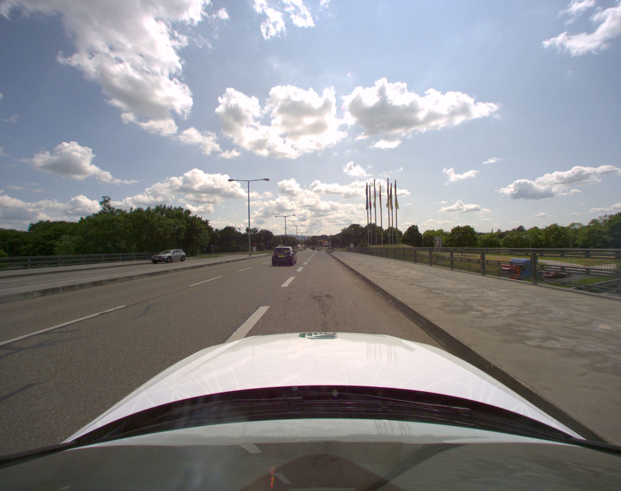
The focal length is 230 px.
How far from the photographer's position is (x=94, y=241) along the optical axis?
32.3 metres

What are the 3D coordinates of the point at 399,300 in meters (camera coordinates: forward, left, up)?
(5.70, -2.07, -1.35)

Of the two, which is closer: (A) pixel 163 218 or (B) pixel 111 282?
(B) pixel 111 282

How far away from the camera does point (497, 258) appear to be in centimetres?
847

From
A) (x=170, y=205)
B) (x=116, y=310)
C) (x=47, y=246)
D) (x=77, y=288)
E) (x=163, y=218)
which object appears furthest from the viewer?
(x=47, y=246)

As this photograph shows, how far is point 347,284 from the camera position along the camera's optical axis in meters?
9.09

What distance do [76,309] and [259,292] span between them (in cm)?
439

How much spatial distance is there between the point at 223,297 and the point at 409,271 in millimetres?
8029

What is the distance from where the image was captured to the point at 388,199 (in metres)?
64.4

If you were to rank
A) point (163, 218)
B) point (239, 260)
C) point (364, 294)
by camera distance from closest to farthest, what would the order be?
point (364, 294)
point (239, 260)
point (163, 218)

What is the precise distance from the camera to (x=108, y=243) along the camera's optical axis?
2997cm

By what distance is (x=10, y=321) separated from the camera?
4.67 metres

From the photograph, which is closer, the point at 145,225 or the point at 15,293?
the point at 15,293

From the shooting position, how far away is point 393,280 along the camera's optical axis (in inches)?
329

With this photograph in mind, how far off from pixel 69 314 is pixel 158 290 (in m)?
2.76

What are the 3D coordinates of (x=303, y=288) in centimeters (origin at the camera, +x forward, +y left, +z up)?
(822, 41, -156)

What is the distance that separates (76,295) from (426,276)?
1191cm

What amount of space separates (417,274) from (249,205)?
2567 cm

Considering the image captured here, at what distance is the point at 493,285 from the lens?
6652 millimetres

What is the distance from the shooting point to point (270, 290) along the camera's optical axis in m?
7.90

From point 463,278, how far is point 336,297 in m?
4.78

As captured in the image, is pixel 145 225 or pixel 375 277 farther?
pixel 145 225

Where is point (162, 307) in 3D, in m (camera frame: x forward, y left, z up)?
(5.68, 3.72, -1.53)
